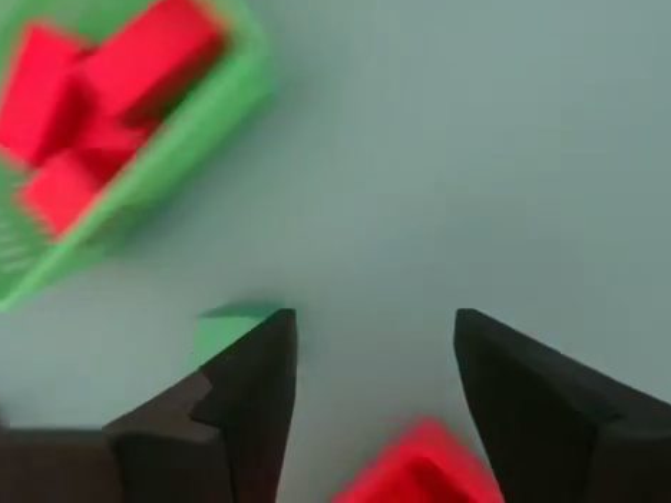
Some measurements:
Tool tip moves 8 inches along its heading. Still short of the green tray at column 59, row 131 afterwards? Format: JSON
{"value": false}
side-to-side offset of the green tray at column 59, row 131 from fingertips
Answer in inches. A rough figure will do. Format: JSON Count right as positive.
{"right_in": -5}
